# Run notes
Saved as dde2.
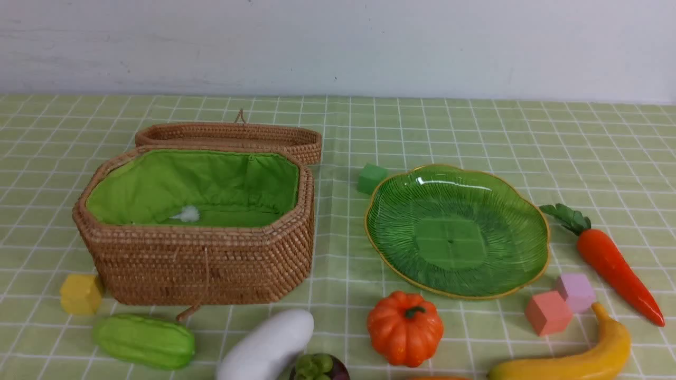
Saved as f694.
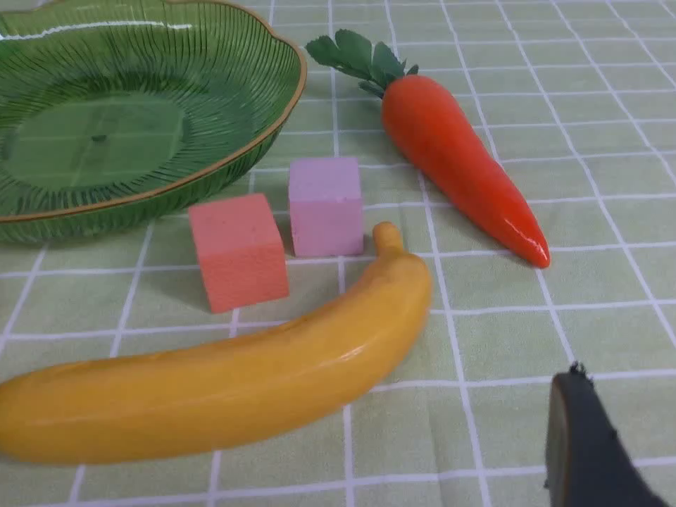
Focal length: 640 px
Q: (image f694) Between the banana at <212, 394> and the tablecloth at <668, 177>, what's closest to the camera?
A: the banana
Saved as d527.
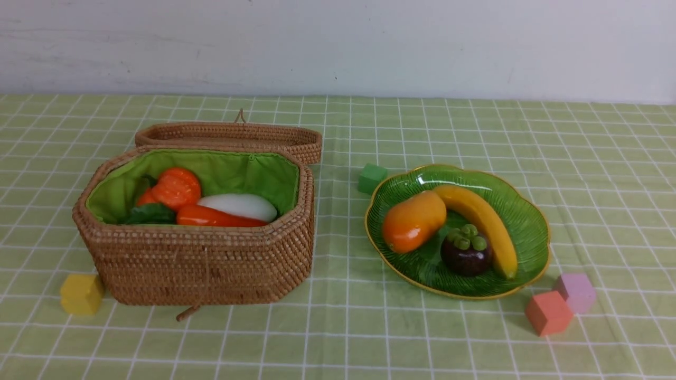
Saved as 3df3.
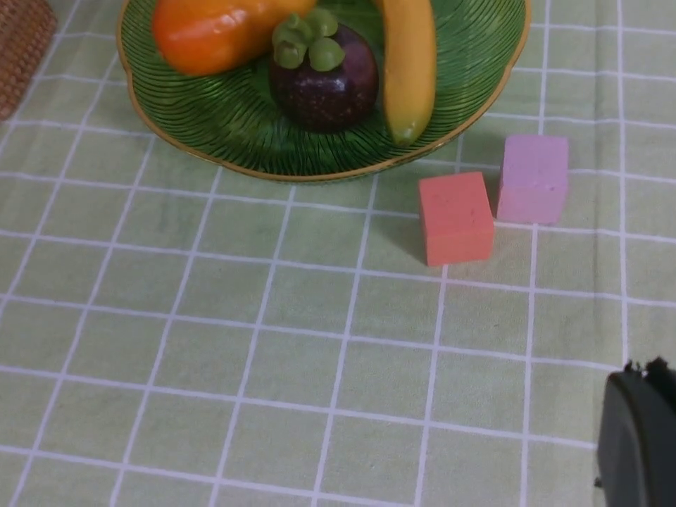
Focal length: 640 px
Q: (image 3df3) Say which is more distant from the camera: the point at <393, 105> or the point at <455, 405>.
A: the point at <393, 105>
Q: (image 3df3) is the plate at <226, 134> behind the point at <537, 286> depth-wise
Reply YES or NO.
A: YES
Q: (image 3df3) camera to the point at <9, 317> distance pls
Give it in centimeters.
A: 37.4 centimeters
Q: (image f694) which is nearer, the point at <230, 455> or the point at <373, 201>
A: the point at <230, 455>
